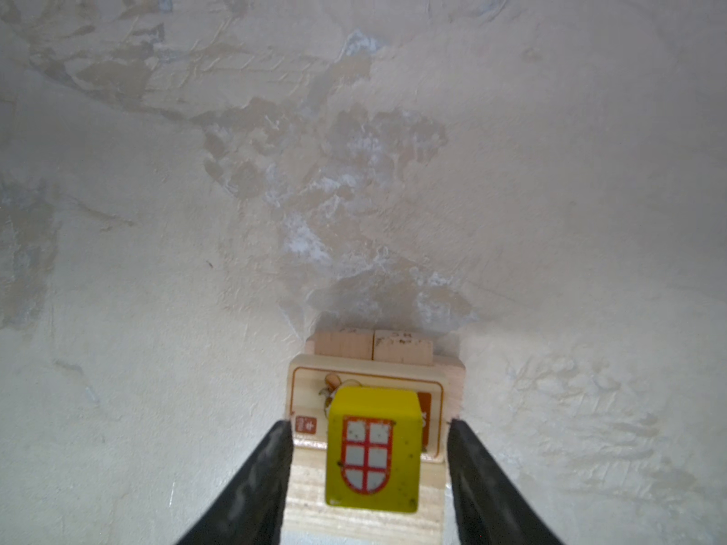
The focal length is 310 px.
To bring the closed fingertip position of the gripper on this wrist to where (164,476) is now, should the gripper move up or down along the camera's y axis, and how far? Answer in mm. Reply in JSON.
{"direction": "down", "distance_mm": 52}

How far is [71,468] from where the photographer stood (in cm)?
17.1

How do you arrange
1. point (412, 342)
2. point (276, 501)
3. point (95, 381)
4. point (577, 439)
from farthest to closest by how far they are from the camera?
point (95, 381)
point (577, 439)
point (412, 342)
point (276, 501)

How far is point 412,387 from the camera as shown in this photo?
0.11 metres

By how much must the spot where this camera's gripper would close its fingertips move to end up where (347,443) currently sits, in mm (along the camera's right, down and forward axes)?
(-6, 0, 0)

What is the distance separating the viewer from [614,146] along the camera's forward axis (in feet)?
0.49

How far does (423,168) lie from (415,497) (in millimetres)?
131

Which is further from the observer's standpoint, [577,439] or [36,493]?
[36,493]

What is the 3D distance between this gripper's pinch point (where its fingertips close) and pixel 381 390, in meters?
0.02

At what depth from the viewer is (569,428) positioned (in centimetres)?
14.9

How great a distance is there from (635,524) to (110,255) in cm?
29.7

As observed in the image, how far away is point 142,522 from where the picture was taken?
0.17 metres

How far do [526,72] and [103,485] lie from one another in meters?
0.30

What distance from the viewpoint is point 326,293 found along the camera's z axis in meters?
0.16

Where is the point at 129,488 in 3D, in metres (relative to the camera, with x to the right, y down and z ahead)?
(-0.125, 0.108, 0.168)

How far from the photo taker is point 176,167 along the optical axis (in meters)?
0.17

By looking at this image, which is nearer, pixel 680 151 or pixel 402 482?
pixel 402 482

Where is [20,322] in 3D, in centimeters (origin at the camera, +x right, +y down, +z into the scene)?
(-18.9, 2.6, 17.5)

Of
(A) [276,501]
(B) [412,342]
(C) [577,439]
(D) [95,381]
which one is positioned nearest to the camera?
(A) [276,501]

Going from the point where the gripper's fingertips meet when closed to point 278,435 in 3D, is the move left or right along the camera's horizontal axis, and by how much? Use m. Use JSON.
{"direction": "left", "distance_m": 0.025}

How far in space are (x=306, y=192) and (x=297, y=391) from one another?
93 millimetres

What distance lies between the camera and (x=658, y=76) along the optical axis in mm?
147

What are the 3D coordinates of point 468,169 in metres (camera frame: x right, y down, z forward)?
(0.053, -0.049, 0.154)

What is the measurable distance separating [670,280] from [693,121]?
7.4 centimetres

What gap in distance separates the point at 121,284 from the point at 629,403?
0.27m

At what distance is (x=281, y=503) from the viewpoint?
0.284 ft

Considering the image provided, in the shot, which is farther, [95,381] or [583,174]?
[95,381]
